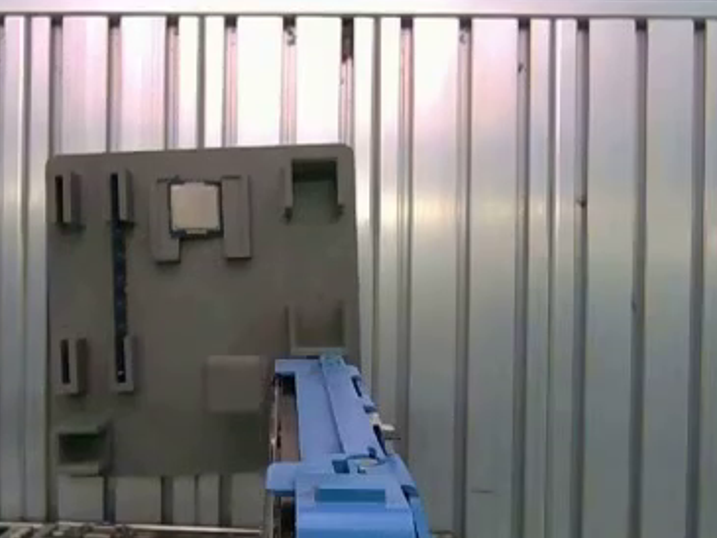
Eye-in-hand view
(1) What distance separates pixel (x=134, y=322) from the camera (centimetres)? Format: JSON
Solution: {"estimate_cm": 51.1}
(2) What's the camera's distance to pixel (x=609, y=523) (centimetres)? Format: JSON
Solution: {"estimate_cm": 53.7}
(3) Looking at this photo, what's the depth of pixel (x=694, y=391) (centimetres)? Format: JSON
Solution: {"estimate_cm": 54.9}
